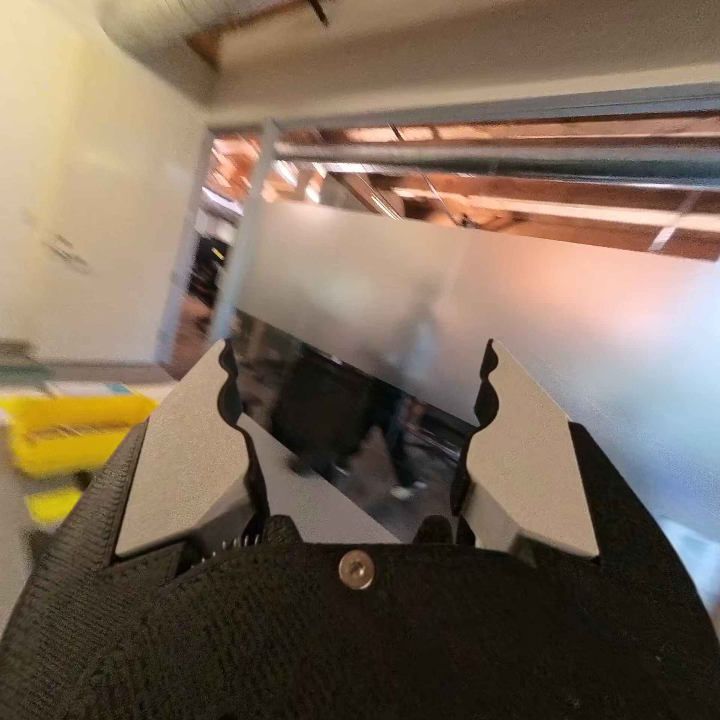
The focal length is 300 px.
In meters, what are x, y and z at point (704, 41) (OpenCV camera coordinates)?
(1.255, -1.160, 1.099)

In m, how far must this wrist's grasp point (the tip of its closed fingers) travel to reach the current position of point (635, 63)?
1.92

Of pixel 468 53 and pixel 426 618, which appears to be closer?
pixel 426 618

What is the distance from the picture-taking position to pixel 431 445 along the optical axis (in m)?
3.04

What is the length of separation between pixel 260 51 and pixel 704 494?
3908mm

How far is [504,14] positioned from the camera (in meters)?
1.47

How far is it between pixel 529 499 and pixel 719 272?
1.67 m

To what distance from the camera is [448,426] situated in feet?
9.30

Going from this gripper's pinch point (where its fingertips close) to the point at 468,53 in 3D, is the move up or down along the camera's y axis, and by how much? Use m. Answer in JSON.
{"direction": "up", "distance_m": 1.569}

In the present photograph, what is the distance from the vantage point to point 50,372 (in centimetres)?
239.6

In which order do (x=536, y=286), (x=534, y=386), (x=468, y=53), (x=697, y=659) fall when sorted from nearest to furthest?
(x=697, y=659), (x=534, y=386), (x=536, y=286), (x=468, y=53)

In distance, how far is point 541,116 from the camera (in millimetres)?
1471

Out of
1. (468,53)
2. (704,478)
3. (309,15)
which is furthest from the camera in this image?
(309,15)

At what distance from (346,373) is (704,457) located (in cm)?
134.3

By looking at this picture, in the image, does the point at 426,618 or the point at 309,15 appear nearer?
the point at 426,618

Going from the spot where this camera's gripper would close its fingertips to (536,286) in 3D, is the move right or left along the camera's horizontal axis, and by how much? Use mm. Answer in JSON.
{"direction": "right", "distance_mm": 814}

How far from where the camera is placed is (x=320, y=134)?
12.232 feet

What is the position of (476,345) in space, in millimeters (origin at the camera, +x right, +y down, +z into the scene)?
(580, -72, 1505)

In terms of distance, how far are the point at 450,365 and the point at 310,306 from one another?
1.09 meters

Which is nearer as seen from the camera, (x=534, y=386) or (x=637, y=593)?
(x=637, y=593)

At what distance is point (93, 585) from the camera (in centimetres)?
5.2

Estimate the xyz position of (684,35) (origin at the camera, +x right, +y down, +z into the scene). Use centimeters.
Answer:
(121.5, -121.4, 113.0)

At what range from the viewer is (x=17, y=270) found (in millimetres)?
2331

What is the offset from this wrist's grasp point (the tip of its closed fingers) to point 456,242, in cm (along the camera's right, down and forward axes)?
(51.4, -61.0, 145.4)

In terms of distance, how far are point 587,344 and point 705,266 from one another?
1.480ft

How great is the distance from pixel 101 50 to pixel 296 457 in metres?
3.33

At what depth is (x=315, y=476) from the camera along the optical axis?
105.6 centimetres
